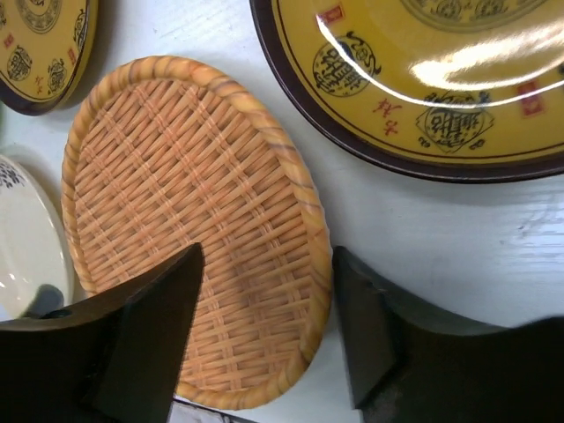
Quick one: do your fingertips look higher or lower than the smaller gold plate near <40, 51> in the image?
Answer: Lower.
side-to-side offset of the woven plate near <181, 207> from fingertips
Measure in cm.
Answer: 4.6 centimetres to the left.
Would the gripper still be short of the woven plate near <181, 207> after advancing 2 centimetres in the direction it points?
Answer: Yes.
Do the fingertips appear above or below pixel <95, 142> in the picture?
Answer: Below.
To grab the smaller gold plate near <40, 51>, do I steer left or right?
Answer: Left.
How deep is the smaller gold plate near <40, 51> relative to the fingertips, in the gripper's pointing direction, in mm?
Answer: Around 135 millimetres.
